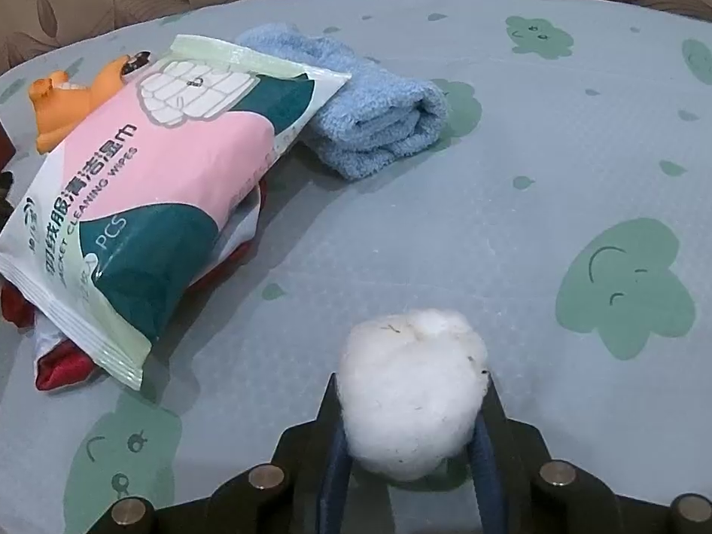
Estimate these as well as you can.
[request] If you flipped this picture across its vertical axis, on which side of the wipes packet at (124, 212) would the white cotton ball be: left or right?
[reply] left
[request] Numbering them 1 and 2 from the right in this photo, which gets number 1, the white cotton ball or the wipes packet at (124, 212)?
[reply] the white cotton ball
